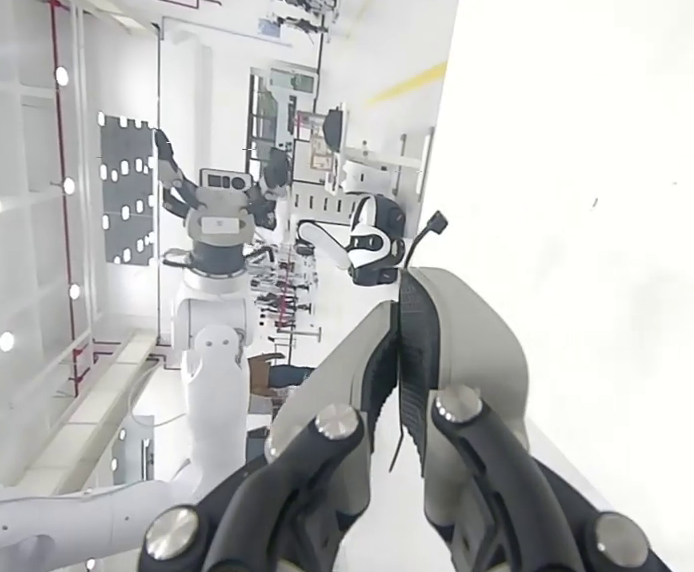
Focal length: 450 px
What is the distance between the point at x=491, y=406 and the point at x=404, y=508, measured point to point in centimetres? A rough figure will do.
301 cm

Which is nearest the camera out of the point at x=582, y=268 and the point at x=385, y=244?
The point at x=582, y=268

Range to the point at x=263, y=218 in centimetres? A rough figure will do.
53 cm

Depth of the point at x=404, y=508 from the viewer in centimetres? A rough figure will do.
274 cm

